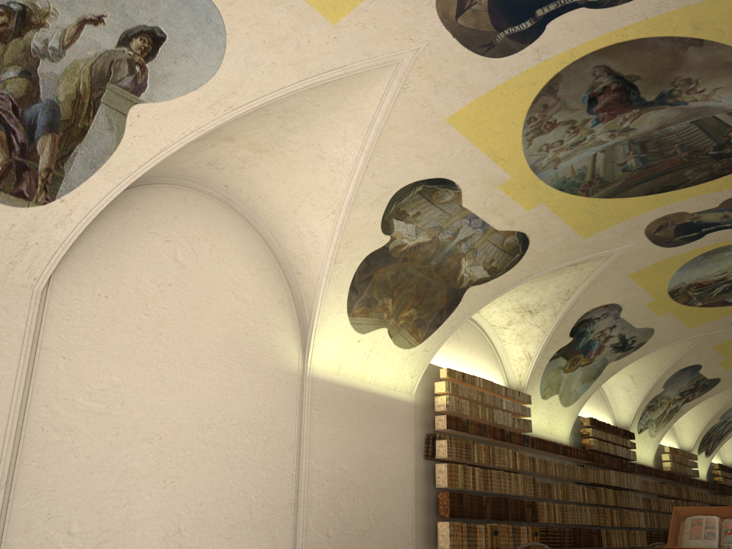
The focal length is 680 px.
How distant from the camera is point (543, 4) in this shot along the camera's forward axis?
8149mm

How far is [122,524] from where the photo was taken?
27.3ft

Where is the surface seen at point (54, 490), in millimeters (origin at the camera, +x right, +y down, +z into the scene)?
(-3608, 2504, 7766)

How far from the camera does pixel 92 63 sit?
7.43 metres

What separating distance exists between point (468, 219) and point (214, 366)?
5.12 m

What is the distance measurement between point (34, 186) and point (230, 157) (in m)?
2.95

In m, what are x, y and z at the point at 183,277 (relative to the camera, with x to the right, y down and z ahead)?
(-2.67, 0.04, 9.92)

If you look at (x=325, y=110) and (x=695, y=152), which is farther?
(x=695, y=152)

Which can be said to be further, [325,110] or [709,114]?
[709,114]

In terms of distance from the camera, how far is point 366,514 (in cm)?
1187

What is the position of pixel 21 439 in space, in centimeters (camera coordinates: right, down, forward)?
(-389, 186, 759)

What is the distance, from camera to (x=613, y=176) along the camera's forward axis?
38.9 feet

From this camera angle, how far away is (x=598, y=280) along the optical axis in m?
15.5

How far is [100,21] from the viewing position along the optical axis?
7.17 m

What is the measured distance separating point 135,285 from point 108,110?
2482 millimetres

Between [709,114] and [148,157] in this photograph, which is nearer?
[148,157]

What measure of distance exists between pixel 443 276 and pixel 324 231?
3.02 metres

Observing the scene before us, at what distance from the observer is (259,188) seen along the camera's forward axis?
10707mm

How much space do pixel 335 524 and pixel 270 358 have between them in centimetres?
301

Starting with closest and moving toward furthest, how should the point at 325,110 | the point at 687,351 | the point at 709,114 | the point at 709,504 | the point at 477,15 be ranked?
the point at 477,15, the point at 325,110, the point at 709,114, the point at 687,351, the point at 709,504

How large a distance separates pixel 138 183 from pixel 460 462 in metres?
8.81

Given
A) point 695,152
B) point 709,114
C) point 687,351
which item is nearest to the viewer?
point 709,114

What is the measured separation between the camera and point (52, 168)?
782cm
